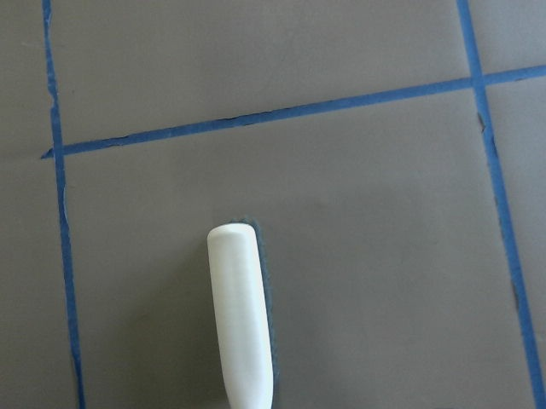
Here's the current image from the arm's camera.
> Range to the point at x=477, y=128?
0.338 m.
> What's the z-distance of the point at x=22, y=349 from the camera?
0.368 m.
> Distance from the point at x=408, y=344 to the point at x=479, y=354?
0.057 m.
> Estimate depth: the point at x=408, y=344.
0.331 m.
> Estimate depth: the point at x=397, y=179.
0.342 m.
> depth check: the point at x=523, y=388 beyond the point at x=31, y=196?
Nope.
> Distance of the point at x=479, y=354 from the lens?
0.324 m.
